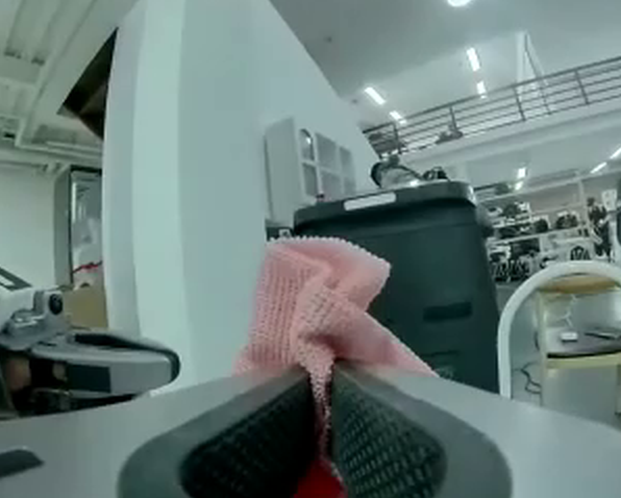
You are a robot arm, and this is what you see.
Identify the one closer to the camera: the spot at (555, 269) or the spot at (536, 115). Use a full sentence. For the spot at (555, 269) versus the spot at (536, 115), closer to the camera is the spot at (555, 269).
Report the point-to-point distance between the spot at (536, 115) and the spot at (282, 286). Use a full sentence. The 3D distance between the spot at (536, 115) and the spot at (282, 286) comes to 6895 mm.
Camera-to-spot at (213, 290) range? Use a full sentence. From where the picture was taken, the spot at (213, 290) is about 641 mm away.
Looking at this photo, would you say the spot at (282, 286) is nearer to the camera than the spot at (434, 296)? Yes.
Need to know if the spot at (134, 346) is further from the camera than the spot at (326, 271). Yes.
